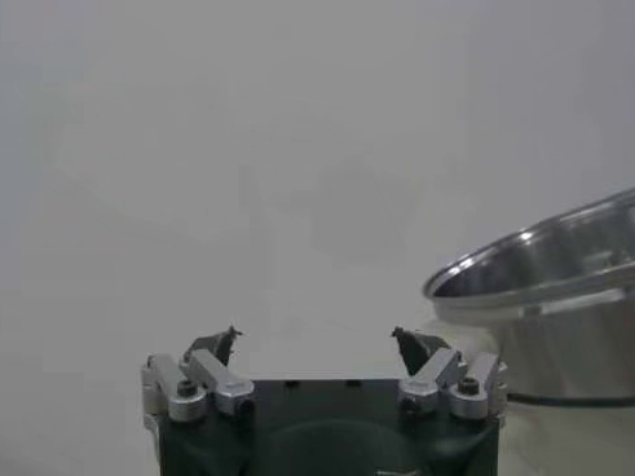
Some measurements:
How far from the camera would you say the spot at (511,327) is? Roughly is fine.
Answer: 27 cm.
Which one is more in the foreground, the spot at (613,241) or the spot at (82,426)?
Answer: The spot at (613,241).
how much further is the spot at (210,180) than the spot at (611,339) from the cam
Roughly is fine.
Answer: 37 cm.
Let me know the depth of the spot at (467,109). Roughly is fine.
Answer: 68 cm.
